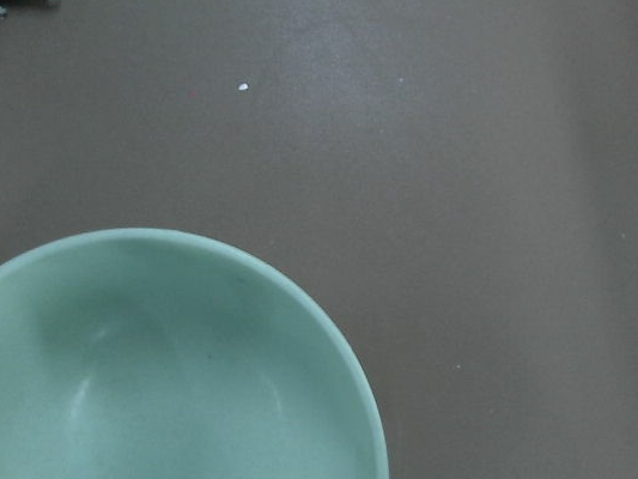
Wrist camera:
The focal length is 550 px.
depth at the point at x=220, y=290: 17 cm
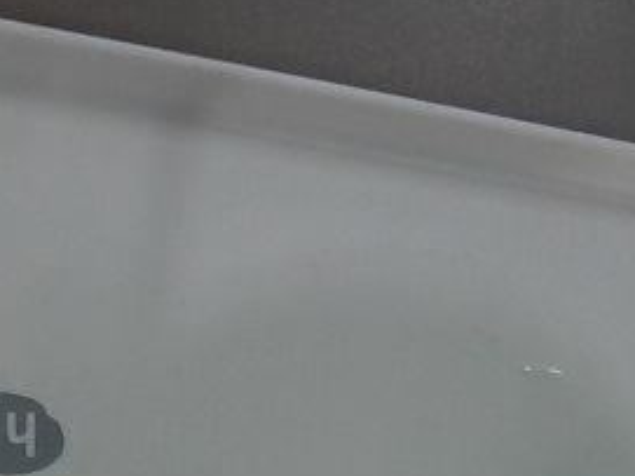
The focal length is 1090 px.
depth at the point at x=169, y=439: 22 cm
